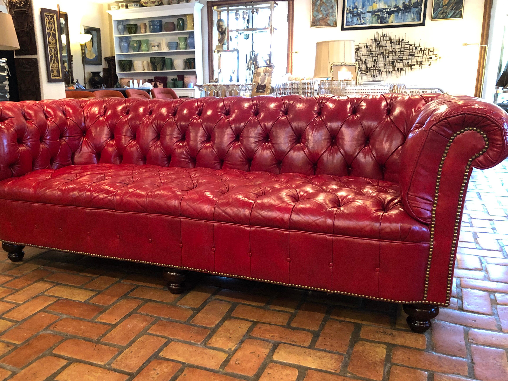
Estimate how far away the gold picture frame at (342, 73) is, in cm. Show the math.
Opposite edges: (330, 73), (358, 73)
Physical span ≈ 27.0 cm
Span in the image = 358 - 330 = 28 px
Focal length ≈ 460 px
Depth = focal length · physical span / span in the image = 460 · 27.0 / 28 = 443.6 cm
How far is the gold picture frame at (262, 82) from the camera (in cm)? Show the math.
Opposite edges: (264, 66), (259, 95)
Physical span ≈ 24.0 cm
Span in the image = √((264 - 259)² + (95 - 66)²) = 29 px
Depth = focal length · physical span / span in the image = 460 · 24.0 / 29 = 380.7 cm
